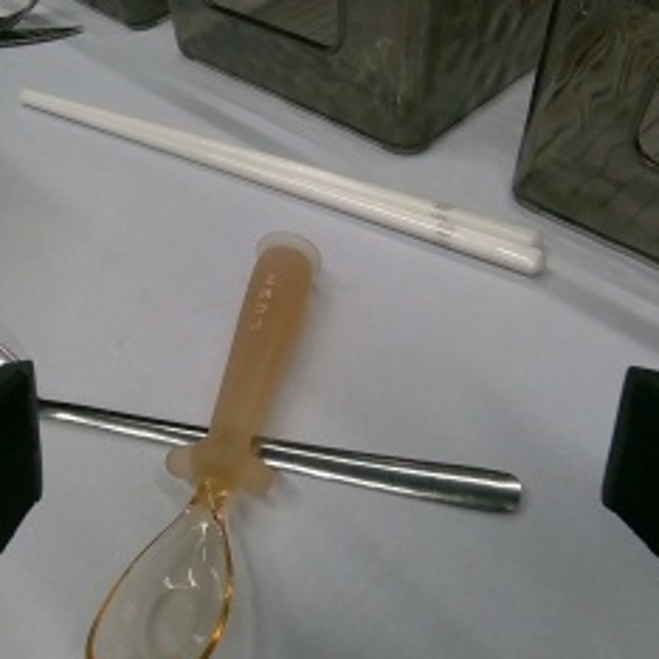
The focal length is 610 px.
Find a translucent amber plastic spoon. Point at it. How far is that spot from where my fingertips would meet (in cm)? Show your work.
Where the fingertips would meet: pixel (307, 373), depth ≈ 11.2 cm
Translucent amber plastic spoon: pixel (156, 629), depth ≈ 13.5 cm
Forward = object depth − fingertip depth = 13.5 − 11.2 = 2.3 cm
Right of the fingertips ≈ -3.1 cm
Down from the fingertips ≈ 5.8 cm
Distance = √(forward² + right² + down²) = √(2.3² + (-3.1)² + 5.8²) = 7.0 cm
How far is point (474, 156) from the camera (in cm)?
22.9
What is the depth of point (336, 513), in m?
0.147
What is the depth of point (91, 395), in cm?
17.9
